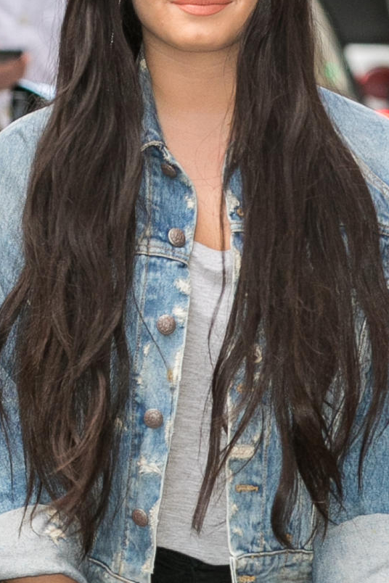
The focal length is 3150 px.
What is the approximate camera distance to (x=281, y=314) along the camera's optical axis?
3.99 meters

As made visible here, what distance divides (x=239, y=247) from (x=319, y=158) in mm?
159

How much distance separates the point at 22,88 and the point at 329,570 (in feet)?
3.84

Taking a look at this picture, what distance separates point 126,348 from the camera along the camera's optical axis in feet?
13.1

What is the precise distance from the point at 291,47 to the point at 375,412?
513 mm

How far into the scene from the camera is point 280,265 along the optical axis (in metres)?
4.03

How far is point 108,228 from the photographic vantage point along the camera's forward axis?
13.2 feet

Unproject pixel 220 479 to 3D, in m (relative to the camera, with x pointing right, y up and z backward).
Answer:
(0.03, -0.24, -4.00)

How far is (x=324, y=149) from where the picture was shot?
4.14 m

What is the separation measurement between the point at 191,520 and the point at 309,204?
440 millimetres

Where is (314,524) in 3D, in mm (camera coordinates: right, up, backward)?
(156, -303, -4090)

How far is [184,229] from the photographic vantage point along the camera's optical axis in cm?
409

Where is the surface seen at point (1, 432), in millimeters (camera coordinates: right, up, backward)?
(-248, -181, -4035)

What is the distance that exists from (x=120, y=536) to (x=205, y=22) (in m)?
0.68

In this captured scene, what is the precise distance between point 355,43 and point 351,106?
8703 mm

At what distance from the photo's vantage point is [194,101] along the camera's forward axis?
423 cm

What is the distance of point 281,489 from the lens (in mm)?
3988

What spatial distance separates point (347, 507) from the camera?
4.11m
